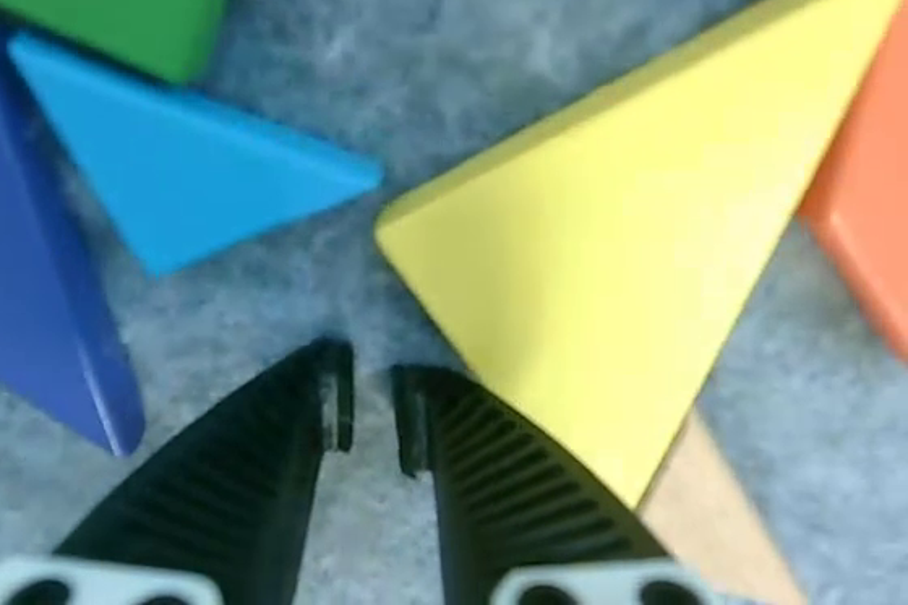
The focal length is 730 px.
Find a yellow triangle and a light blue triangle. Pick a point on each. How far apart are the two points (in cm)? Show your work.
Yellow triangle: pixel (589, 257), depth ≈ 10.7 cm
Light blue triangle: pixel (192, 175), depth ≈ 10.5 cm
Gap across the image ≈ 5.9 cm
Depth gap = 10.7 - 10.5 = 0.2 cm
Total distance = √(gap across the image² + depth gap²) = √(5.9² + 0.2²) = 5.9 cm
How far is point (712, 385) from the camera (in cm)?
12.3
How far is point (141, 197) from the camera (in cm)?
10.7
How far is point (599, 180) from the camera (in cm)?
10.2
